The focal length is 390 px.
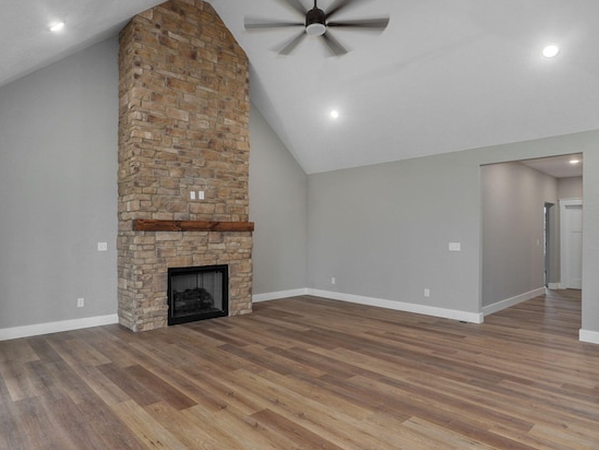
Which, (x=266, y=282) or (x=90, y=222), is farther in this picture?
(x=266, y=282)

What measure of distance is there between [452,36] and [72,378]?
5.11 m

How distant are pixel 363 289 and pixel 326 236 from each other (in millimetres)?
1279

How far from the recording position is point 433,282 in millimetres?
6029

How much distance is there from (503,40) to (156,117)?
413 cm

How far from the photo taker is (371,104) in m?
5.72

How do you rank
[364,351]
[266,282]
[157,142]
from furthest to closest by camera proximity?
[266,282], [157,142], [364,351]

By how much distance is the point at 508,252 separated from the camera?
6906mm

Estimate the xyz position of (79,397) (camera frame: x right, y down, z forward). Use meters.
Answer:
(-1.72, 1.34, 2.95)

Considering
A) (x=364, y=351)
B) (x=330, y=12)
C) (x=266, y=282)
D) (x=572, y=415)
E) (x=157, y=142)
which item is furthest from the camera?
(x=266, y=282)

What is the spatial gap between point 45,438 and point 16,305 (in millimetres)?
2775

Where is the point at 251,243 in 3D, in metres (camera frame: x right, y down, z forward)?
(-0.76, 0.29, 6.07)

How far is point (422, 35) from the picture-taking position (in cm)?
446

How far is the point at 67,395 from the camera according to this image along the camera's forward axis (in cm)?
297

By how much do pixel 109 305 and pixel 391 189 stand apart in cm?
466

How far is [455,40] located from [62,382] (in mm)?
5160

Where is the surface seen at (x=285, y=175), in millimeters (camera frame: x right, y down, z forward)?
(-278, -955, 7456)

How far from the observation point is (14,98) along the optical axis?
4.50 metres

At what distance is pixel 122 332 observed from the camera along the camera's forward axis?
478 cm

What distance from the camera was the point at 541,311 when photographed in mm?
6468

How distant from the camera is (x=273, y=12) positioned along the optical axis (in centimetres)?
517

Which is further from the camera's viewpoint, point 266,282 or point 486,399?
point 266,282

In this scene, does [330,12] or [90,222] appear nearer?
[330,12]
